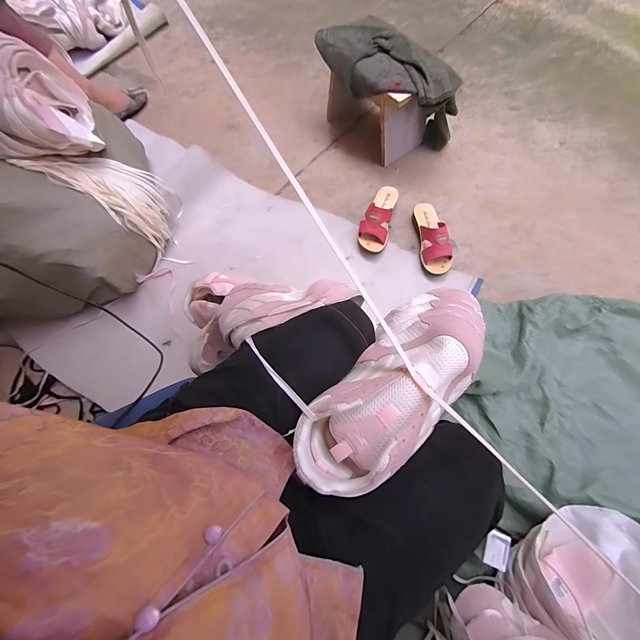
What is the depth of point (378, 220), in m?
0.871
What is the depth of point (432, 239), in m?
0.827
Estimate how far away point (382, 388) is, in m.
0.315
